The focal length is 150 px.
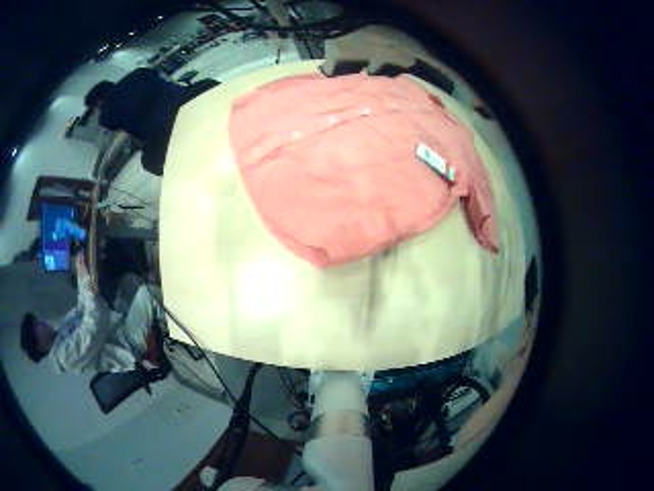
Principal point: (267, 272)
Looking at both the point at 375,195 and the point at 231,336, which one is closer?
the point at 375,195

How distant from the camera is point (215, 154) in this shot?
26.8 cm

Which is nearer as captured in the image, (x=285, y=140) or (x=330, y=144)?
(x=330, y=144)

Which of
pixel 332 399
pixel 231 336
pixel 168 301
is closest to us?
pixel 332 399

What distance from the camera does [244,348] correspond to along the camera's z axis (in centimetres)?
28.3

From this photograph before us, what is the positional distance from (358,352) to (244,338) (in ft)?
0.683

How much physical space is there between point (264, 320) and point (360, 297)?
0.162m

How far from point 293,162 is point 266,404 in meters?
0.842

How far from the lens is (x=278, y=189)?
23.1cm

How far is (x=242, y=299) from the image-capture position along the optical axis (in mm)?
273

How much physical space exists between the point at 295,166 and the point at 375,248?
0.566ft

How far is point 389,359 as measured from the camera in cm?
19.3

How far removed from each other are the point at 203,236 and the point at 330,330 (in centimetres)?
29.2

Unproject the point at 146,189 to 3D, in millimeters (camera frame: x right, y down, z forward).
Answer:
(-1590, -1095, 1507)

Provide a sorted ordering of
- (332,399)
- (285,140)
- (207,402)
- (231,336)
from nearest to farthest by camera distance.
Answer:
(332,399)
(285,140)
(231,336)
(207,402)

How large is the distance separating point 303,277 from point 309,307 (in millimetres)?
50

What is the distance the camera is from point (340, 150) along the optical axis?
7.11 inches

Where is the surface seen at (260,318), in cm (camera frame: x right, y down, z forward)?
(-1.2, 8.2, 26.4)

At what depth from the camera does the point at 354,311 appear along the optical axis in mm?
211

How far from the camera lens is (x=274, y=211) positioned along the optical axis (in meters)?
0.238

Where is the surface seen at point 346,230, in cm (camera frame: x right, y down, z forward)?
(11.5, -6.1, 20.1)

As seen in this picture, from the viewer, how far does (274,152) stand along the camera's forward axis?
217mm

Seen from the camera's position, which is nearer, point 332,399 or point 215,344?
point 332,399
